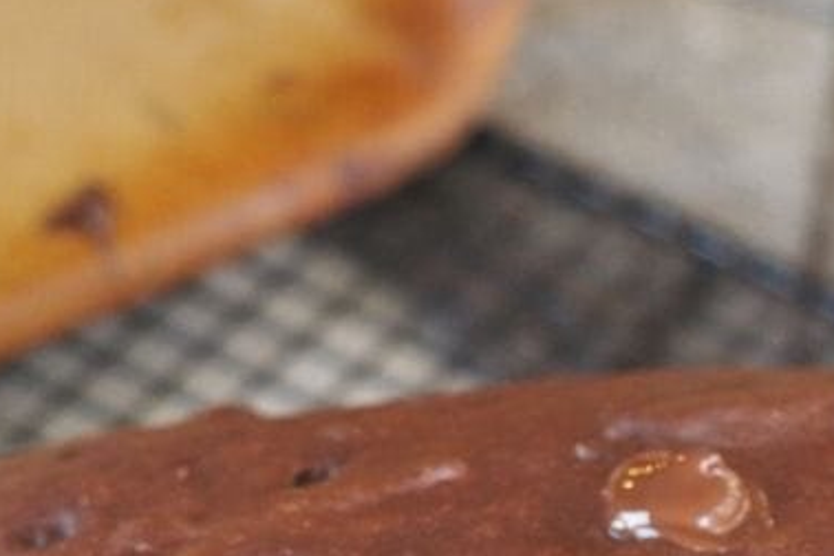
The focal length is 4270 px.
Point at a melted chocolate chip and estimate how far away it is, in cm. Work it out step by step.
Position in the image: (682, 501)
Edge pixels: (603, 497), (766, 506)
Size in pixels = sqrt((766 - 603)^2 + (506 - 497)^2) = 163 px
Actual size: about 1.8 cm
Distance = focal length * actual size / size in pixels = 4270 * 1.8 / 163 = 47.2 cm
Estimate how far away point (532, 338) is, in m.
0.605
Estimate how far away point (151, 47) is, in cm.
55.7
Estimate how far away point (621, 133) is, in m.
0.641
